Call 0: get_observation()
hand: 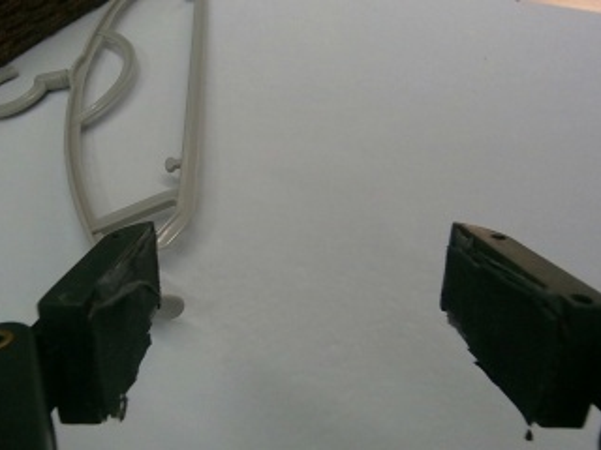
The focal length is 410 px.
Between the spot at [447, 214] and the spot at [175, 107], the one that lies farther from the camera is the spot at [175, 107].
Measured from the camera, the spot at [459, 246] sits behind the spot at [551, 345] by 2.6 cm.
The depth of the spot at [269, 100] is 28.5 cm.
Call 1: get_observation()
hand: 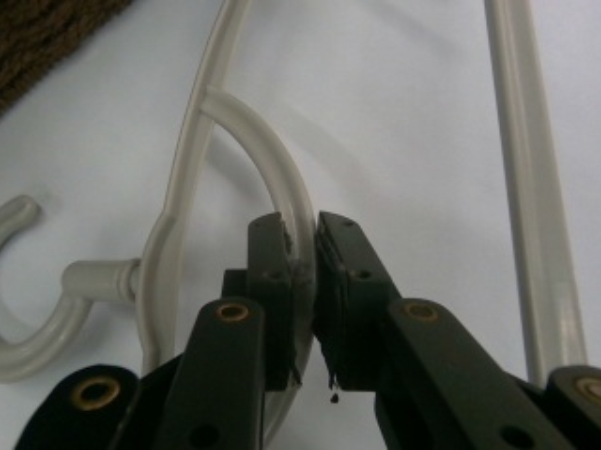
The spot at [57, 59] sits 15.1 cm from the camera.
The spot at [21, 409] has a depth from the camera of 13.1 cm.
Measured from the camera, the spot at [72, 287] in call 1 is 11.4 cm away.
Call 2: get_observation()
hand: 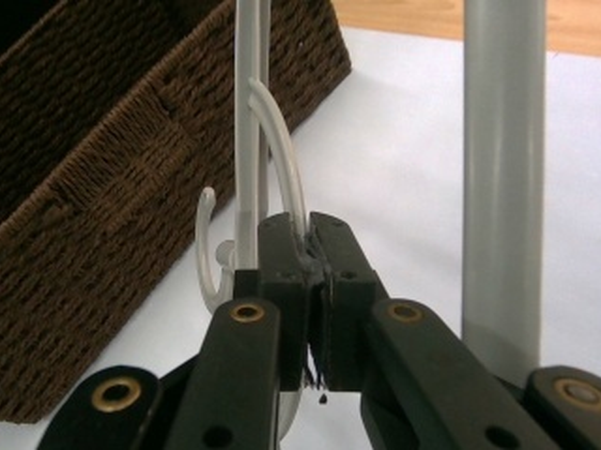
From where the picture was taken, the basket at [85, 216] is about 23.7 cm away.
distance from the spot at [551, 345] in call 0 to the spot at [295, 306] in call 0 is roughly 13.6 cm
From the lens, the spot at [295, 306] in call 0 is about 19.7 cm away.
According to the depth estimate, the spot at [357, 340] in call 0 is 18.7 cm from the camera.
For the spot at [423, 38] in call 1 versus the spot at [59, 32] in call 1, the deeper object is the spot at [423, 38] in call 1.
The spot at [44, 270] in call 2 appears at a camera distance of 23.4 cm.
